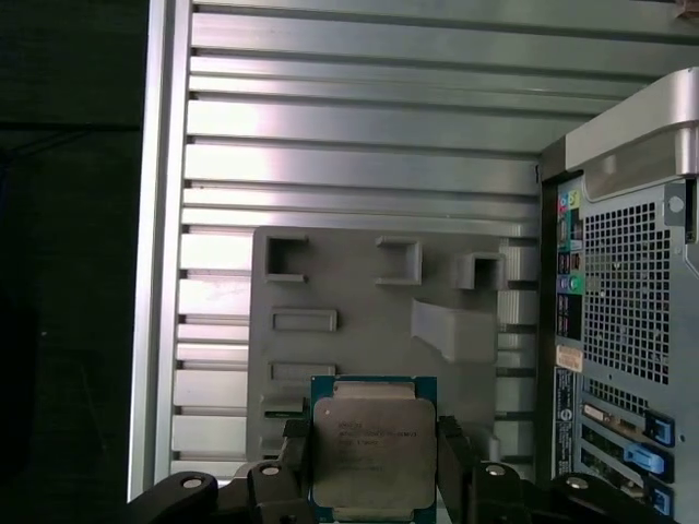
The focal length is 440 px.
For the open computer case at x=634, y=329 versus the slatted metal counter at x=360, y=121, closer to the camera is the open computer case.
The grey tray at x=360, y=288 sits 38 centimeters from the camera.
In this image, the depth of the spot at pixel x=419, y=123 is roughly 39 centimeters.
Of the spot at pixel x=303, y=86 and the spot at pixel x=66, y=319, nearest the camera position is the spot at pixel x=303, y=86.
The spot at pixel x=94, y=487 is at a depth of 118 centimeters.
The picture puts the spot at pixel x=370, y=23 at a depth of 39 centimeters.
From the viewpoint of this photo, the spot at pixel x=453, y=407 is 38 centimeters away.
distance from the grey tray at x=360, y=288 to the open computer case at x=634, y=329 is roughly 20 centimeters
